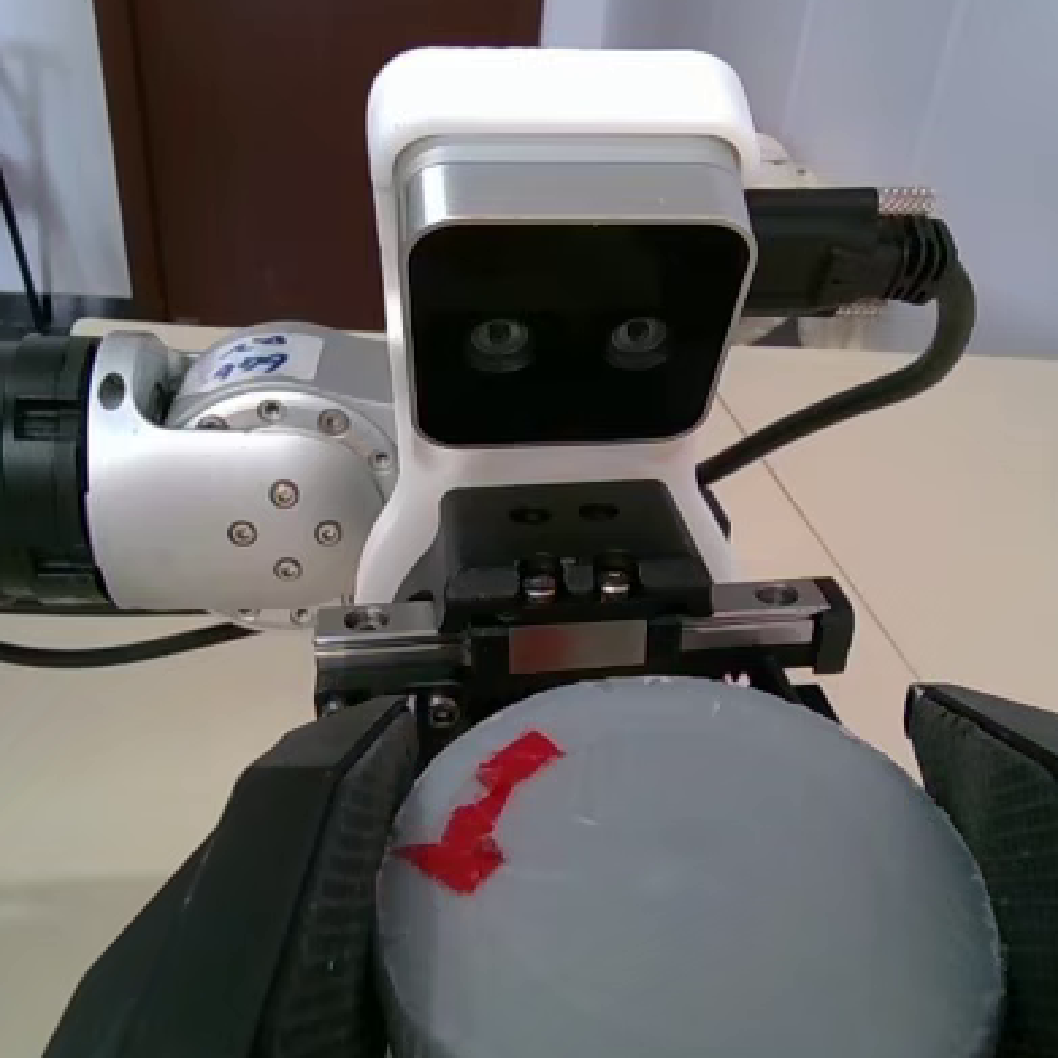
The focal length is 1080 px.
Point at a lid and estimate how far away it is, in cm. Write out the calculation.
Position in the image: (680, 970)
Opposite edges: (382, 979), (1002, 979)
Apparent span = 1002 − 382 = 620 px
True span ≈ 4.4 cm
Distance = focal length × true span ÷ apparent span = 1080 × 4.4 ÷ 620 = 7.7 cm
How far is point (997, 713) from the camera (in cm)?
9.2
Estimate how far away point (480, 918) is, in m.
0.08
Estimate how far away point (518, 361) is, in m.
0.14
